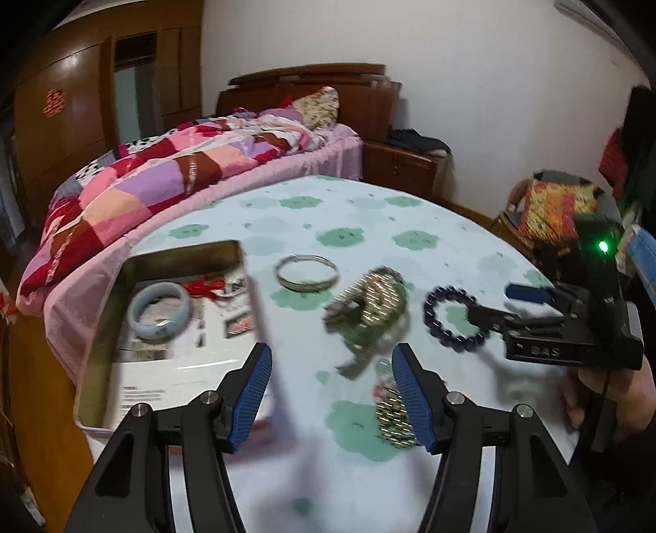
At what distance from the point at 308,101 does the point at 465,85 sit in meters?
1.143

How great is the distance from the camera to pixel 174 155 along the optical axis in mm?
841

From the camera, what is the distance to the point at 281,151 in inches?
45.11

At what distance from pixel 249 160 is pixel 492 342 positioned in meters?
1.126

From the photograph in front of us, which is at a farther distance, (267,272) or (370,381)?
(267,272)

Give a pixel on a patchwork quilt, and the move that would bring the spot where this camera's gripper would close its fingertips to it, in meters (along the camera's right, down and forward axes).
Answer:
(163, 172), offset (-0.609, -0.436, 0.579)

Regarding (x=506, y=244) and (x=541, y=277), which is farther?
(x=506, y=244)

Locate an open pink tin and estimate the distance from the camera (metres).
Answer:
(184,250), 0.242 metres

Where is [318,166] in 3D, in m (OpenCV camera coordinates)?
(-0.066, -0.617, 1.243)

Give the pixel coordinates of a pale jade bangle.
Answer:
[159, 311]

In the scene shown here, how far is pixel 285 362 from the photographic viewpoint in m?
0.202

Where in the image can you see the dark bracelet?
(455, 317)

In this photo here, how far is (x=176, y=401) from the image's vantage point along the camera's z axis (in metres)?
0.155

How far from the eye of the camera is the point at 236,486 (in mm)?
118

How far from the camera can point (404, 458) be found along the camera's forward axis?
0.140 metres

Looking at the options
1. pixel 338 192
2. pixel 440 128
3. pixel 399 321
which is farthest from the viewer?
pixel 440 128

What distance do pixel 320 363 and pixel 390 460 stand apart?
0.098 metres

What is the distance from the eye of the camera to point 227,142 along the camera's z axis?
1.018 metres

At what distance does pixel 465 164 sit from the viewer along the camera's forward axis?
1.500m

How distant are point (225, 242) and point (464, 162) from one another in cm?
184.9

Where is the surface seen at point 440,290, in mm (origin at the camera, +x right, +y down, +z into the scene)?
(121, 9, 262)
